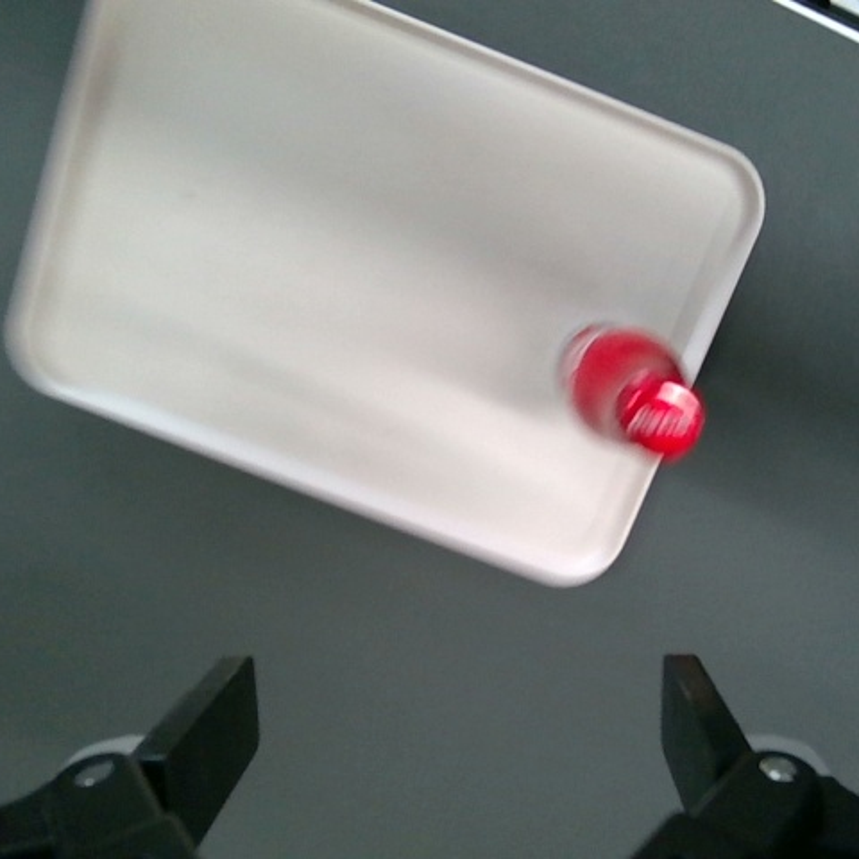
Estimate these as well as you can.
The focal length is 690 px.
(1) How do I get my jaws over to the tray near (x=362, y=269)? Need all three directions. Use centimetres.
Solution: left by 6.6; up by 11.3; forward by 24.9
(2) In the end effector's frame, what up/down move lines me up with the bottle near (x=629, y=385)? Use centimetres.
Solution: up by 5.4
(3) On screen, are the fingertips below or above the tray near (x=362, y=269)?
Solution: below
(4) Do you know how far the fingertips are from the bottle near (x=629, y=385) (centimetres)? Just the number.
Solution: 16.9
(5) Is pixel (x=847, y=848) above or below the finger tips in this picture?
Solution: below
